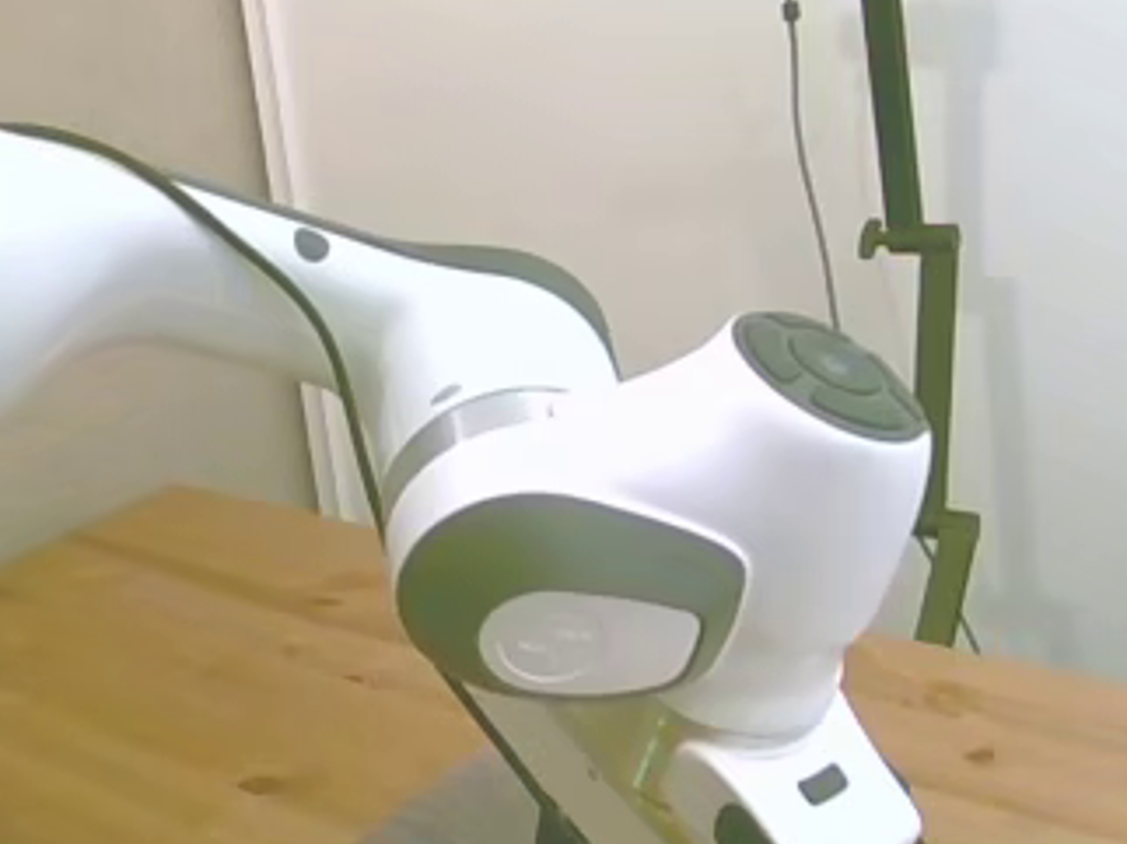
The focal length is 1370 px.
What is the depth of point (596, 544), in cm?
41.2
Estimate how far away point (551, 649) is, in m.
0.427
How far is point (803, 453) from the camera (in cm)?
41.6
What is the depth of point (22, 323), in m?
0.377
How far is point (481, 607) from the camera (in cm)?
41.9
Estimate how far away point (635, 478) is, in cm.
42.1
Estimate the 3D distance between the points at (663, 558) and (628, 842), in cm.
19.5
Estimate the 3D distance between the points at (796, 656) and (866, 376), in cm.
9.8
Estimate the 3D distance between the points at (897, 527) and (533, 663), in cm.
12.4
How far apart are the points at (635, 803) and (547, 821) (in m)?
0.076
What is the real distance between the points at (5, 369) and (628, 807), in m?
0.321
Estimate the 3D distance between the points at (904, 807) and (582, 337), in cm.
20.2
